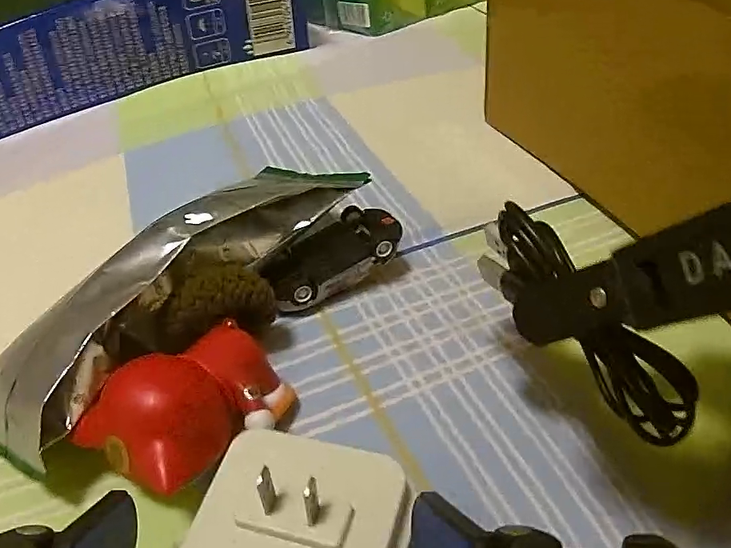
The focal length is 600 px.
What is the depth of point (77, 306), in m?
0.21
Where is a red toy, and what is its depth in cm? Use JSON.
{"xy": [165, 418], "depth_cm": 18.3}
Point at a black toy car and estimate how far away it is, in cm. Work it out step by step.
Position in the image: (329, 260)
Edges: (316, 230), (351, 286)
Apparent size = sqrt((351 - 316)^2 + (286 - 230)^2) = 66 px
Real size: about 2.9 cm
Distance = focal length * real size / apparent size = 600 * 2.9 / 66 = 26.4 cm
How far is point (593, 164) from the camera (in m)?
0.27
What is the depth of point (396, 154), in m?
0.34
